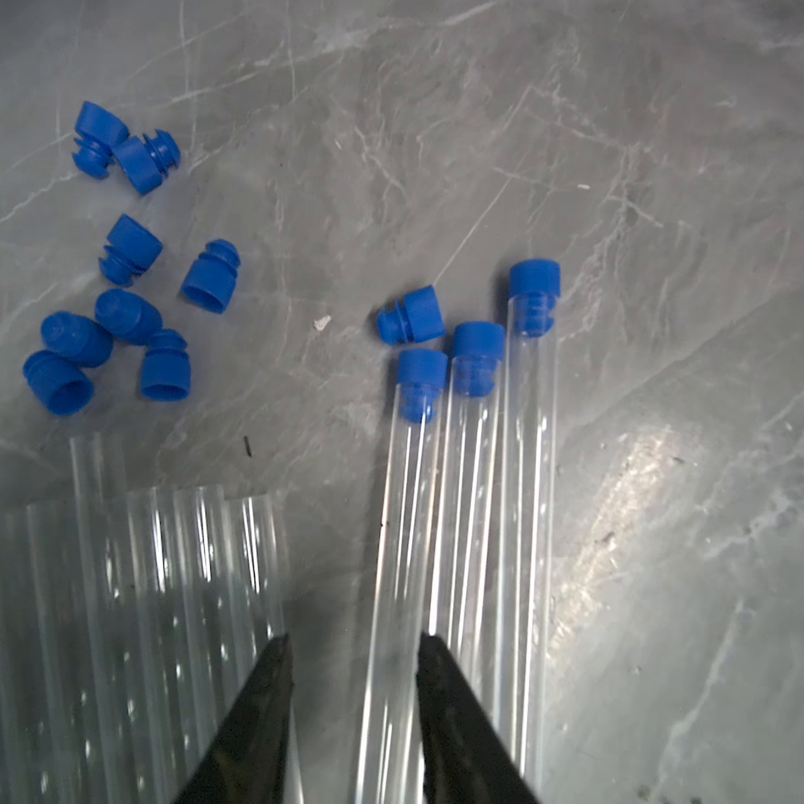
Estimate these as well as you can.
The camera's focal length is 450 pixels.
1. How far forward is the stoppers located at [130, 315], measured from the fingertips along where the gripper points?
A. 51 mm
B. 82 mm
B.
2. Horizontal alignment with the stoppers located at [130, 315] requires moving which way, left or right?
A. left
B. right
A.
